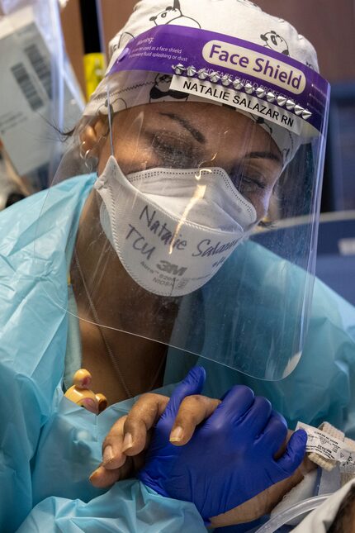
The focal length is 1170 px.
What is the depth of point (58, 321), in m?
0.842
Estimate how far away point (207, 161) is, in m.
0.827
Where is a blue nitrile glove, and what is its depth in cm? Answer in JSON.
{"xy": [222, 450], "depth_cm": 78.5}
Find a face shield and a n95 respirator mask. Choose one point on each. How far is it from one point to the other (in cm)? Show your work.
Face shield: pixel (201, 197), depth ≈ 82.3 cm
N95 respirator mask: pixel (172, 224), depth ≈ 81.2 cm
Difference across the image ≈ 2.8 cm
Depth difference = 82.3 - 81.2 = 1.1 cm
Distance = √(difference across the image² + depth difference²) = √(2.8² + 1.1²) = 3.0 cm
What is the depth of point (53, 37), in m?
1.180
